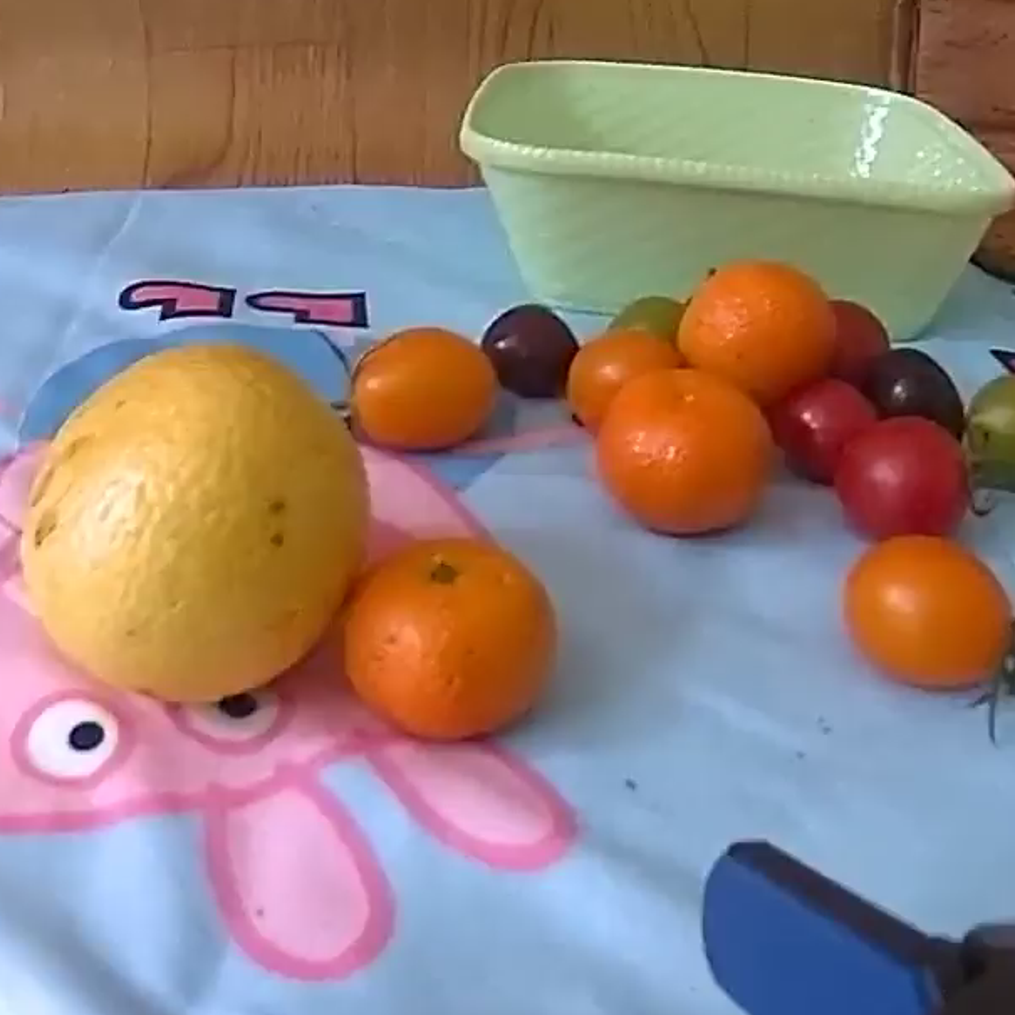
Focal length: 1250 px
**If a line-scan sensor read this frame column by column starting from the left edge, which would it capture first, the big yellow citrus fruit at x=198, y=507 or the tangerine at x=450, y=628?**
The big yellow citrus fruit.

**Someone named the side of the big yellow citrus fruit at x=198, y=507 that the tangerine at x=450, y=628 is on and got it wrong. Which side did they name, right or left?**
Left.

